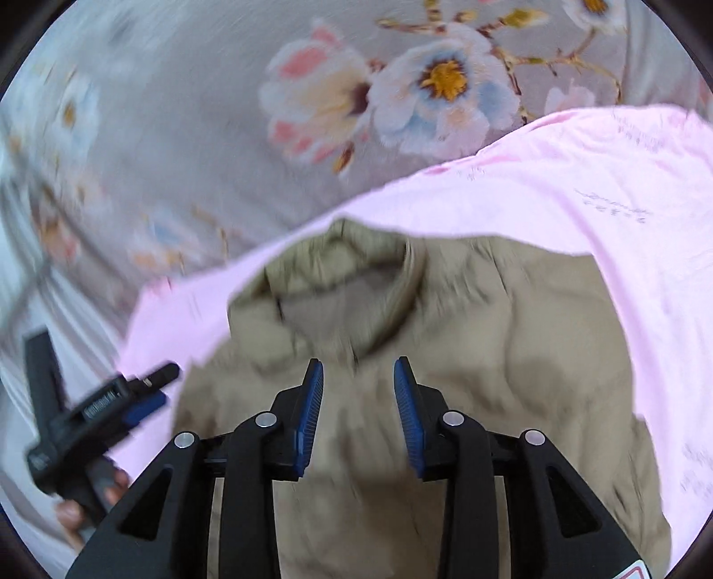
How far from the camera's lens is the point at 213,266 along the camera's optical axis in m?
0.556

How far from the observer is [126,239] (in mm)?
463

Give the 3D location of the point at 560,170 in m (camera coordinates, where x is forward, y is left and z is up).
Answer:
(0.247, -0.254, 0.162)

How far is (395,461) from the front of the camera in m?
0.147

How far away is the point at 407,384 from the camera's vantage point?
0.097 metres

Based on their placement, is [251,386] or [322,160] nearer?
[251,386]

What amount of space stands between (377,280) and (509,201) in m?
0.179

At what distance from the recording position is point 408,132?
0.333m

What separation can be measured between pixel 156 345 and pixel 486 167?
664 mm

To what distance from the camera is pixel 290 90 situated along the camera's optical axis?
0.886ft

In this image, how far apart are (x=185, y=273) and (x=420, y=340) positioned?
0.613 metres

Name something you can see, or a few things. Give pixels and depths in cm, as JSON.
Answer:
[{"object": "pink sheet", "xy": [579, 177], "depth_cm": 22.5}]

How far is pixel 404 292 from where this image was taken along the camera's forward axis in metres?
0.202

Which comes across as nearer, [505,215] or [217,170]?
[505,215]

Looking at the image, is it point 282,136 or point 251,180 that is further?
point 251,180

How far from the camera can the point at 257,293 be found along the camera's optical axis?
0.320 metres

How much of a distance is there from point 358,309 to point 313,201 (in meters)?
0.249

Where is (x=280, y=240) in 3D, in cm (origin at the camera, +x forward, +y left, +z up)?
(48.4, 14.3, 10.8)
